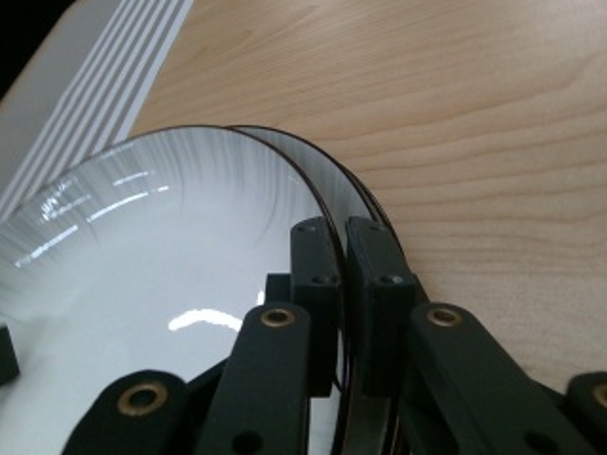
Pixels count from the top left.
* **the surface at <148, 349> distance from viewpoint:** 0.164 m
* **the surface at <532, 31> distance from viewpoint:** 0.164 m
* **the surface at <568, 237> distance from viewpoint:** 0.121 m
